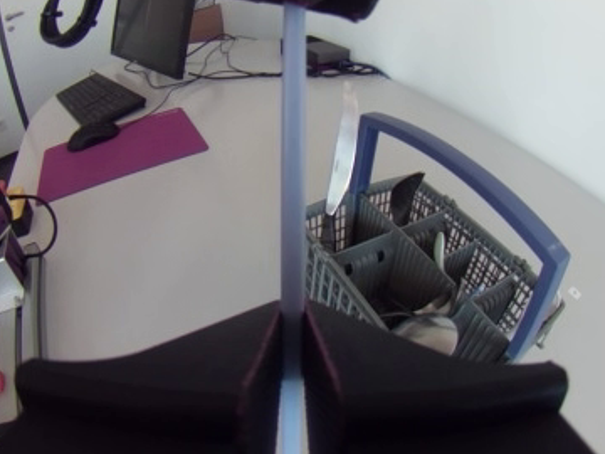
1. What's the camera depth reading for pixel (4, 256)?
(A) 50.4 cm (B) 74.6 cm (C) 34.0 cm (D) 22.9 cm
C
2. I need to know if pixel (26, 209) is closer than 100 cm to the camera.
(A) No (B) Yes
B
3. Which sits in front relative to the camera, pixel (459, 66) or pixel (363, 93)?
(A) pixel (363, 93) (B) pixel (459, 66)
B
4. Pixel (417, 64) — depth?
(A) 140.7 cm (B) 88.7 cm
B
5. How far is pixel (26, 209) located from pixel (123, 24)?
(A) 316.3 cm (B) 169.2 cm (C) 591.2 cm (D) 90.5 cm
D
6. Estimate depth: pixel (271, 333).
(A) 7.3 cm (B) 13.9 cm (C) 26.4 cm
A
